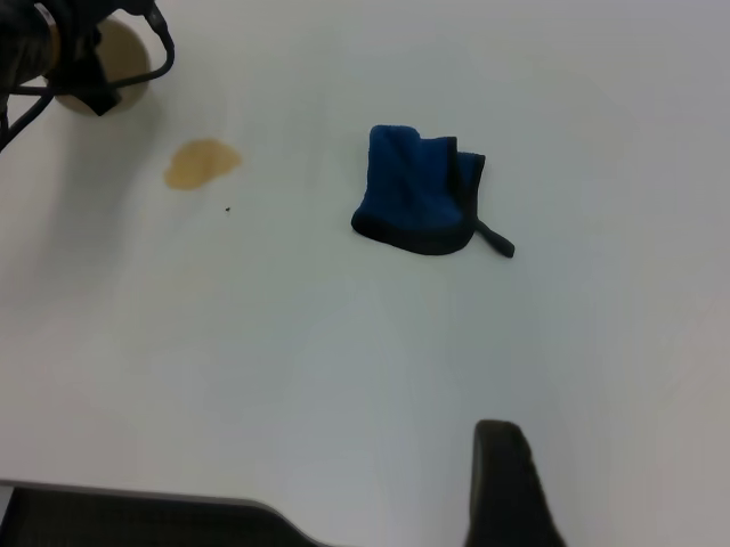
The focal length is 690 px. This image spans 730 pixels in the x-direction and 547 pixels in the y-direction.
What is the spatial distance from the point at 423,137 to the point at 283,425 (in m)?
0.293

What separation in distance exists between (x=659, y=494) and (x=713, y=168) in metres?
0.294

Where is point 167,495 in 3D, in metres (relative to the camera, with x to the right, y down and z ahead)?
(-0.130, 0.146, 0.472)

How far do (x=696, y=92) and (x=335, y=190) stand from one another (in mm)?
347

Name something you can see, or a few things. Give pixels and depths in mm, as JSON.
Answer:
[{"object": "rag", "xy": [416, 193], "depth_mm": 581}]

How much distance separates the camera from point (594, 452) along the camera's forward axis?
18.75 inches

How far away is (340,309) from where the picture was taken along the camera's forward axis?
0.541 m

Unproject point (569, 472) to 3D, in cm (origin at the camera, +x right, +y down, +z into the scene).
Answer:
(14.2, 13.0, 47.0)

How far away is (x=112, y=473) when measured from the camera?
482mm

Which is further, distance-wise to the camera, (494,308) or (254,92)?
(254,92)

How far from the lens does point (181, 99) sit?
2.186 ft

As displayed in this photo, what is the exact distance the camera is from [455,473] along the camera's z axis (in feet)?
1.551

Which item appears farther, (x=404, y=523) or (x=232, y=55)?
(x=232, y=55)

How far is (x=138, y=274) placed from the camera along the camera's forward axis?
56.6 centimetres

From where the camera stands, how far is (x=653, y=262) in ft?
1.812

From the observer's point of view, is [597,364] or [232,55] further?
[232,55]

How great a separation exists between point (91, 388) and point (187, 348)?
73mm

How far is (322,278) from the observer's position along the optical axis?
0.557 metres
